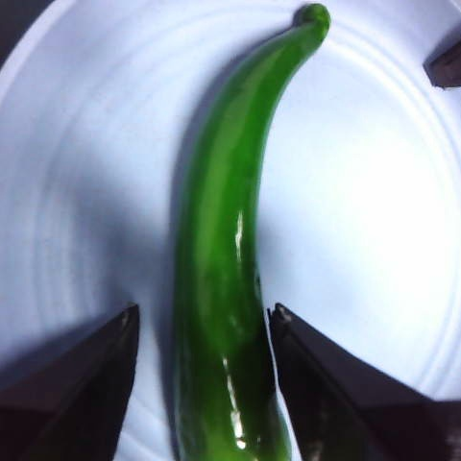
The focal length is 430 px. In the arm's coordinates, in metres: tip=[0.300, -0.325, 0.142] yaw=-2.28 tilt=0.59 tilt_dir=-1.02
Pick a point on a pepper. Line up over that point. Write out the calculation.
Pepper: at (223, 270)
Going straight down, the gripper lands at: (209, 335)
Offset right in the picture ~ 0.004 m
Offset up in the picture ~ 0.019 m
Picture right, in the arm's axes = (cos(yaw), sin(yaw)) = (cos(-2.28), sin(-2.28)) = (-0.651, -0.759)
Picture up, in the arm's axes = (-sin(yaw), cos(yaw)) = (0.759, -0.651)
Move = offset right * picture right + offset up * picture up = 0.004 * (-0.651, -0.759) + 0.019 * (0.759, -0.651) = (0.012, -0.015) m
New position = tip + move = (0.300, -0.325) + (0.012, -0.015) = (0.312, -0.340) m
Distance to move = sqrt(0.012**2 + (-0.015)**2) = 0.019 m
Already lined up (within 0.02 m)? 0.019 < 0.02, so yes
